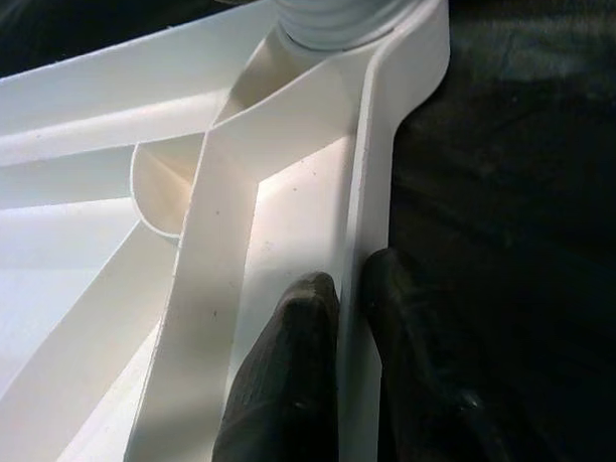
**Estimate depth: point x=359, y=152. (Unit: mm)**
113 mm

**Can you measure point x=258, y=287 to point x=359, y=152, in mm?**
60 mm

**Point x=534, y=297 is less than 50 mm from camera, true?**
Nope

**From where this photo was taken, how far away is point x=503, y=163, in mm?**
118 mm

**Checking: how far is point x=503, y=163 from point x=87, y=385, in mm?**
163 mm

